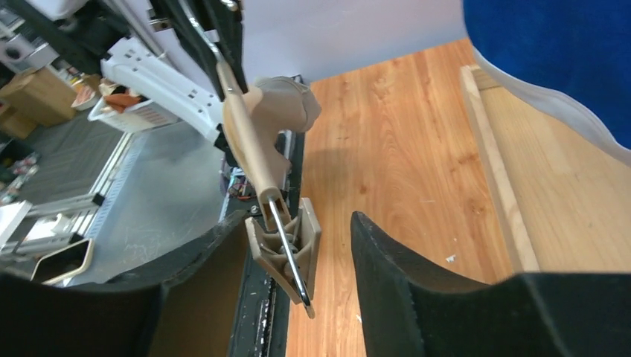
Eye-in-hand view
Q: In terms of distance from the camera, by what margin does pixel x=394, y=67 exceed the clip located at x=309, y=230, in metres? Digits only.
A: 0.565
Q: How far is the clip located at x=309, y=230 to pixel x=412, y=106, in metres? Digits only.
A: 0.533
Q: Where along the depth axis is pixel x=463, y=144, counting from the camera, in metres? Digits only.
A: 0.511
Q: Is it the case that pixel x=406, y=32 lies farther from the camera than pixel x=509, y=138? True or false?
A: True
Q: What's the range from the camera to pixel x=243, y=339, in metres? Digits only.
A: 0.448
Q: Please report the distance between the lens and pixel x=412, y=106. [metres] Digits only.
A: 0.602
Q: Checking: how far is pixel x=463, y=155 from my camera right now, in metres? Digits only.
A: 0.498
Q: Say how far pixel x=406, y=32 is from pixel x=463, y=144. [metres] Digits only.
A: 0.323
